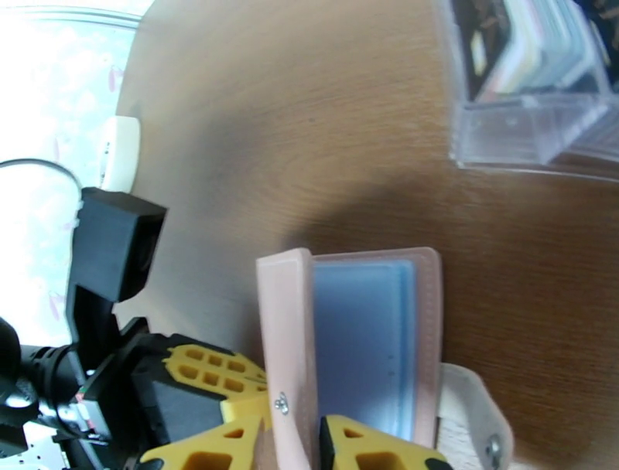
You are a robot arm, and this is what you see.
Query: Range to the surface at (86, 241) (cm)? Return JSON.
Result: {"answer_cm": 11.3}
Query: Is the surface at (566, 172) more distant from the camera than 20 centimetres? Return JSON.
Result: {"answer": false}
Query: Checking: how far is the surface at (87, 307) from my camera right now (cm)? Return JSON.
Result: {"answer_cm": 12.5}
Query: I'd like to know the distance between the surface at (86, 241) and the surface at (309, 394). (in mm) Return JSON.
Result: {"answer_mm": 107}
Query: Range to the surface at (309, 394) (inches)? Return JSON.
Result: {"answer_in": 3.5}
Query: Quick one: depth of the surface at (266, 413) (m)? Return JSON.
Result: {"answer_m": 0.136}
